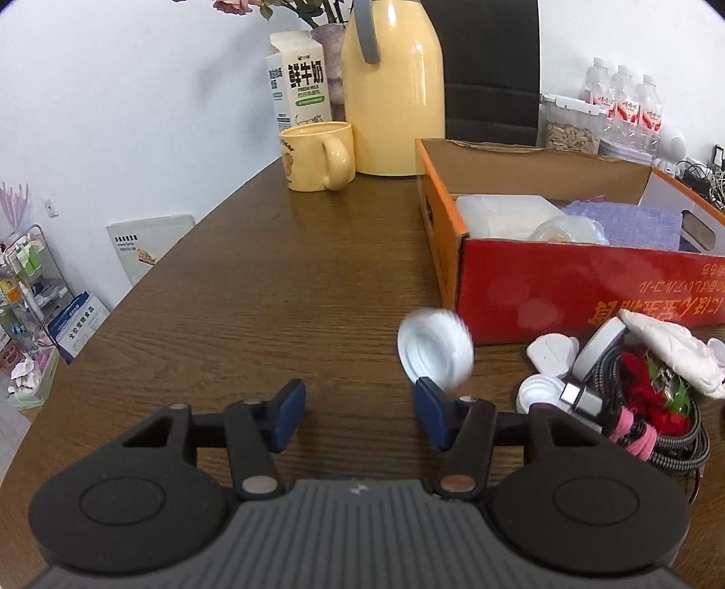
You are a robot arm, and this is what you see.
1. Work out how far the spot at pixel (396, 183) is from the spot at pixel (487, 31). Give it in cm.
About 31.9 centimeters.
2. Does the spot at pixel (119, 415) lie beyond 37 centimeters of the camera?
No.
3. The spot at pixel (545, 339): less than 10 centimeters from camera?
No.
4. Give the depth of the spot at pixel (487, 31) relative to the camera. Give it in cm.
About 37.5 centimeters.
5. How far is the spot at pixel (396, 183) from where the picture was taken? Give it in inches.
About 16.0 inches.
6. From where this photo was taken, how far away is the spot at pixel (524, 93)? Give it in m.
About 0.422 meters.
